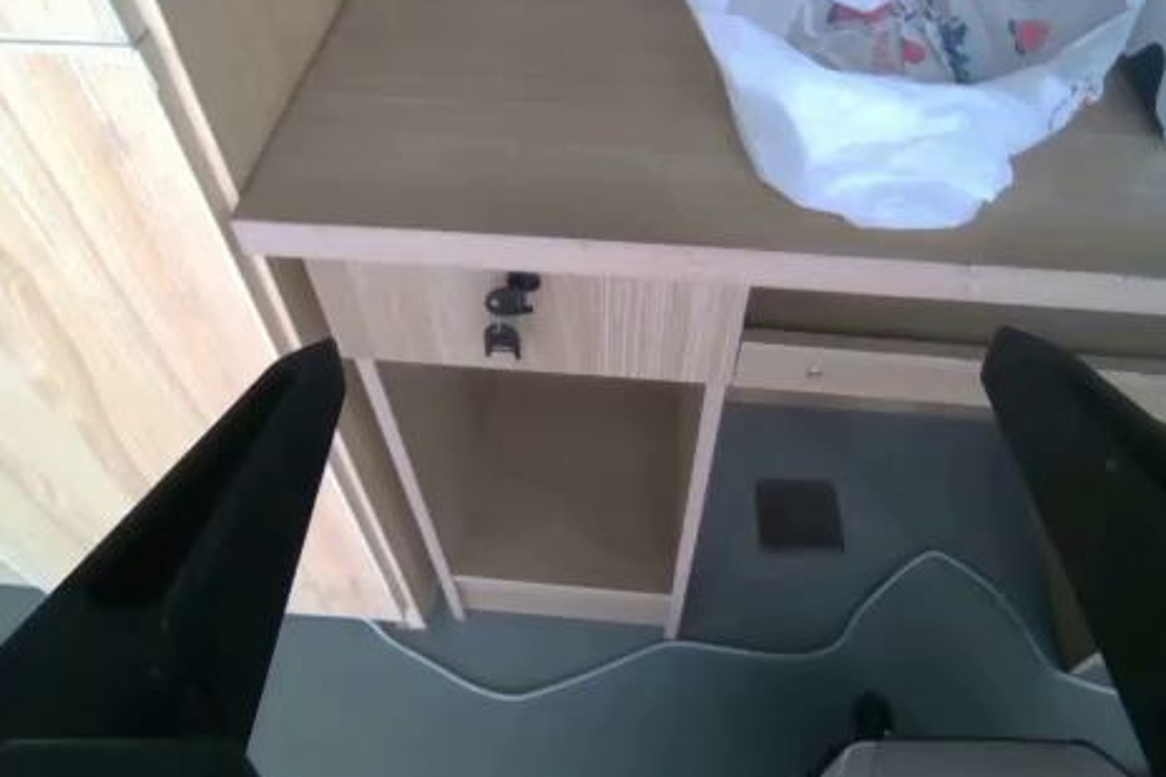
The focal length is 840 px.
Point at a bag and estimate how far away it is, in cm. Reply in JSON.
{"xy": [915, 44], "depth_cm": 61.6}
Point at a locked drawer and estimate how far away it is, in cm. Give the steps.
Pixel: (413, 315)
Opposite edges: (325, 311), (736, 334)
Apparent span = sqrt((736 - 325)^2 + (334 - 311)^2) = 412 px
Actual span: about 28.5 cm
Distance from the camera = focal length * actual span / apparent span = 840 * 28.5 / 412 = 58.1 cm
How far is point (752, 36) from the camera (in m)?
0.483
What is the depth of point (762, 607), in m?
1.074
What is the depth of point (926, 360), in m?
0.574
